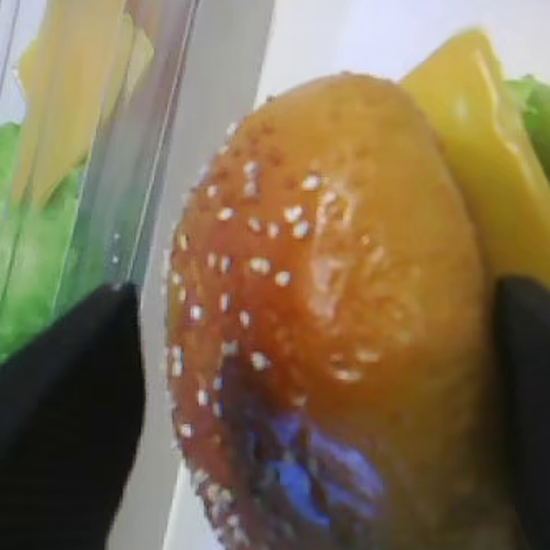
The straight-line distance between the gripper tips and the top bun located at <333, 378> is 21 millimetres.
